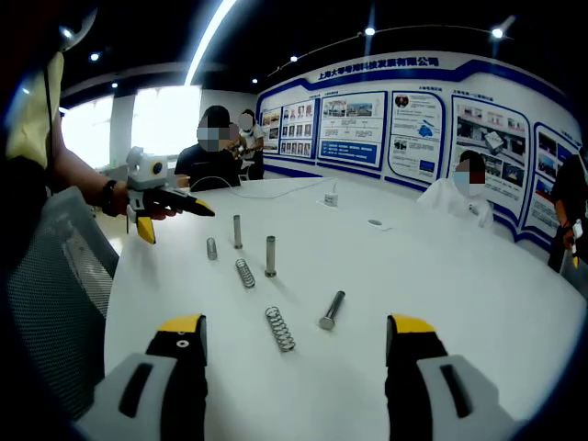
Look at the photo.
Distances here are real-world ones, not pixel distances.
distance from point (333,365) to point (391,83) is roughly 269.3 cm
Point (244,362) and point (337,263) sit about 21.3 cm from each other.
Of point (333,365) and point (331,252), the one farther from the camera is point (331,252).
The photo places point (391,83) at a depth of 167.8 cm.
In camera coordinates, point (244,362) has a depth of 13.7 cm.
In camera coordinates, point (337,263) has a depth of 30.8 cm.
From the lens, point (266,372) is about 13.0 cm away.
